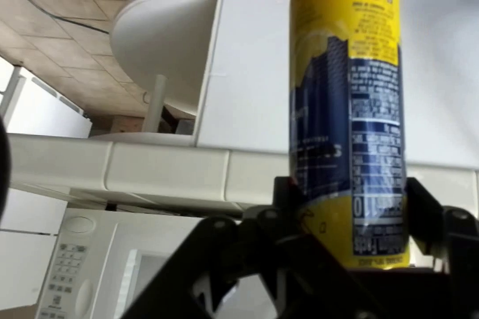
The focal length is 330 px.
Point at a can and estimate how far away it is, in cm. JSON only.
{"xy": [327, 133], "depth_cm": 13.8}
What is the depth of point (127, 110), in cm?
270.8
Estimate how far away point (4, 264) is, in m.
2.05
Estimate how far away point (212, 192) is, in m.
0.41
